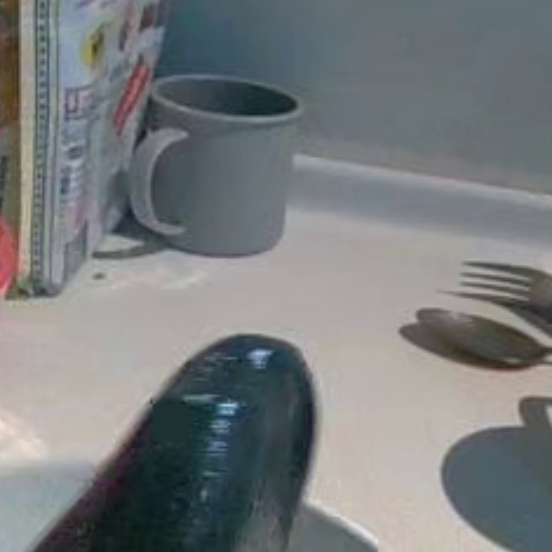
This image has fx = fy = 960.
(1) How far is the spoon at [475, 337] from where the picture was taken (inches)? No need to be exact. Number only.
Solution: 19
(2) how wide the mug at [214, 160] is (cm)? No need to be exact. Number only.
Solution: 9
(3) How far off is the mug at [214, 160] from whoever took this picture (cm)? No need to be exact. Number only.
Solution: 50
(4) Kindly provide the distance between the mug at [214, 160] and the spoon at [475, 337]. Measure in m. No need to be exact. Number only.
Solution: 0.16
